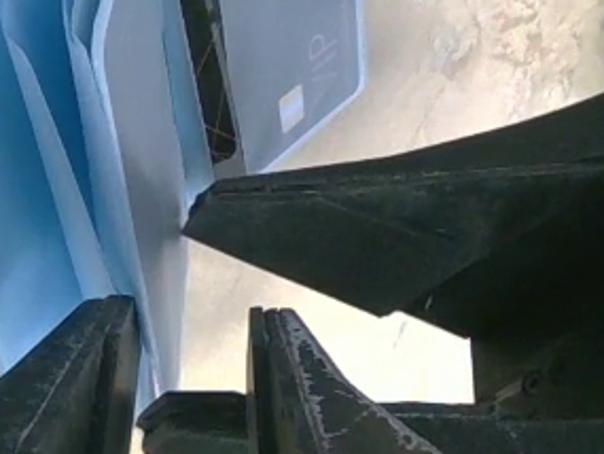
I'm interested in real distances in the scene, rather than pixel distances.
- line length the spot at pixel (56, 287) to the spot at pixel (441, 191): 80 mm
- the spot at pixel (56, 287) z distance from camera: 183 mm
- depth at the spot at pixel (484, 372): 215 mm
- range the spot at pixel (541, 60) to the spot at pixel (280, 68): 254 mm
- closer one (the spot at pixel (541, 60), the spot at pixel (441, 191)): The spot at pixel (441, 191)
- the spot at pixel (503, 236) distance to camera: 190 mm
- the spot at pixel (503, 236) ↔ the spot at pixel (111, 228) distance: 80 mm
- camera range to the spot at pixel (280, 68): 209 mm
